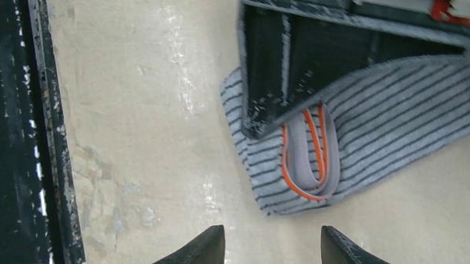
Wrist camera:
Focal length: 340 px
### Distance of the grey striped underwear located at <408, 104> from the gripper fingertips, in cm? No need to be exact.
12 centimeters

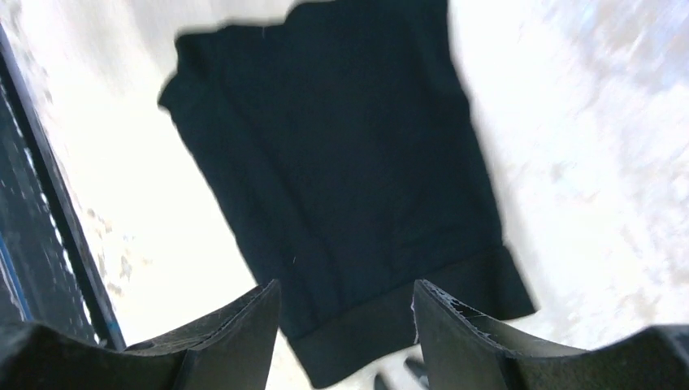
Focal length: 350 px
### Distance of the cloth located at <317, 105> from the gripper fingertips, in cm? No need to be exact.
13 centimeters

